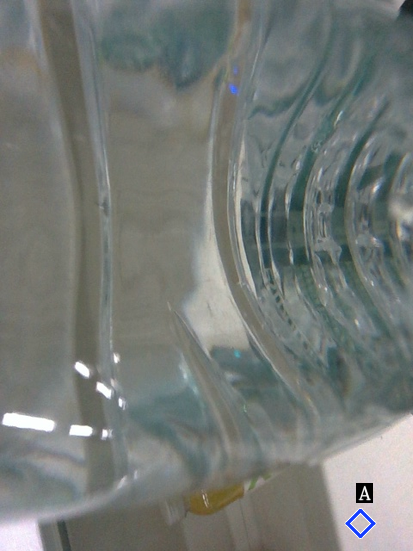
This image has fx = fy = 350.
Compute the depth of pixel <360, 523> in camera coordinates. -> Around 374 mm
